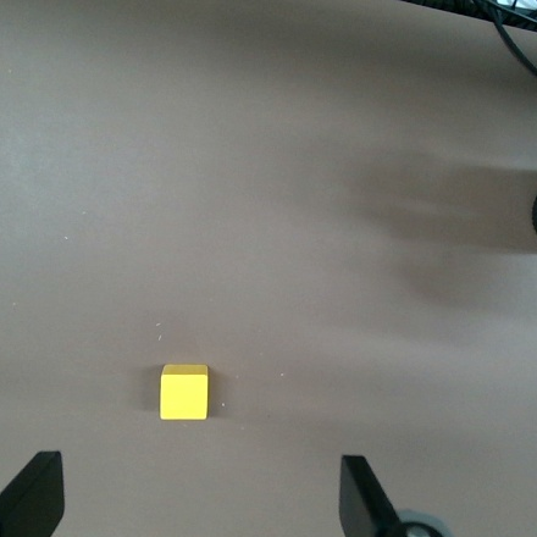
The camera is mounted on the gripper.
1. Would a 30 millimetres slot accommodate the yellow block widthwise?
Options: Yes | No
No
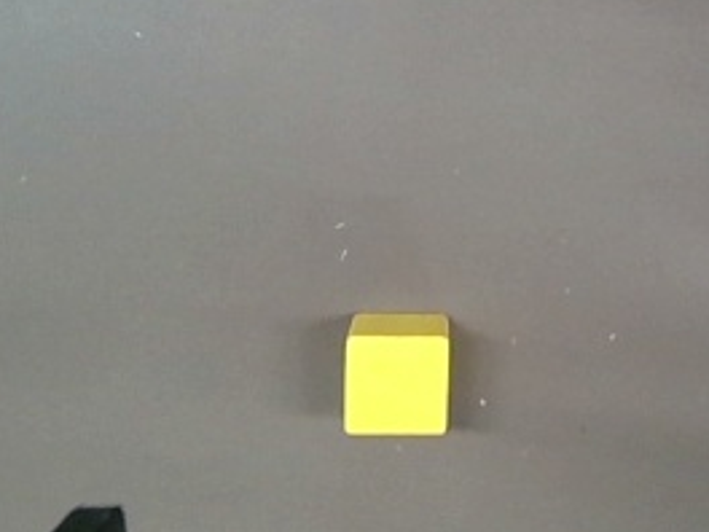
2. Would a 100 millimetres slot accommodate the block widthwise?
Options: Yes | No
Yes
